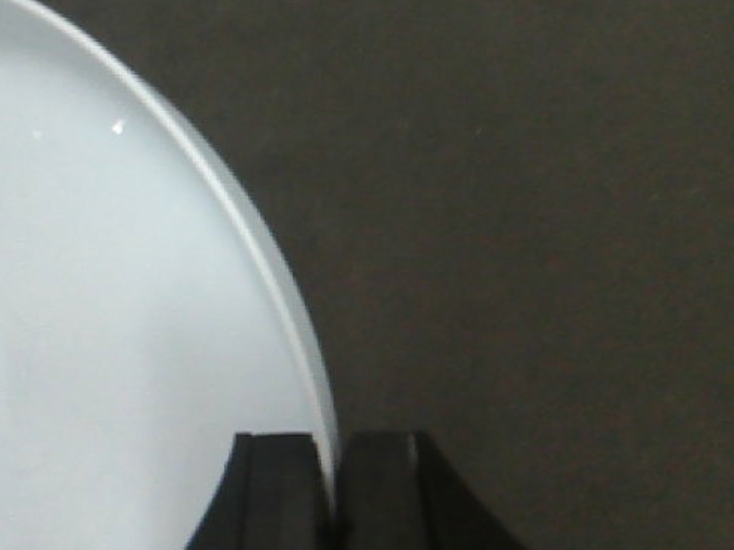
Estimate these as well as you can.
Judging by depth only, is the spot at (344, 314) nearer to the viewer than the plate seen at (44, 325)? Write 1 for yes and 0 for no. 0
depth of the spot at (310, 508) Close to 0.091 m.
What's the depth to the spot at (642, 84)? Maybe 0.508 m.
